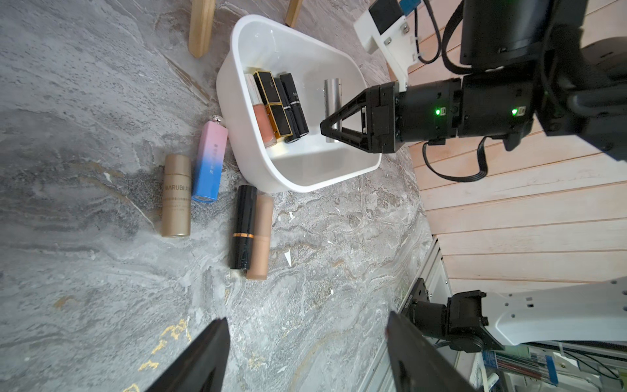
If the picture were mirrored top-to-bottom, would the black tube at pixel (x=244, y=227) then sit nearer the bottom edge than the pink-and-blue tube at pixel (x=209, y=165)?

No

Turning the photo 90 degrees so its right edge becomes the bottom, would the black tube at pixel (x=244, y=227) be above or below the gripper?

Above

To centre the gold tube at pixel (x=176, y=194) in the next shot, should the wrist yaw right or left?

Left

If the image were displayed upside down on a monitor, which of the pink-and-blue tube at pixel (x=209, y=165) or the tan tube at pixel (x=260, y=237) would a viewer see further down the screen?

The pink-and-blue tube

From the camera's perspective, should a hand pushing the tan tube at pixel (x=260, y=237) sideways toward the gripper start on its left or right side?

Left

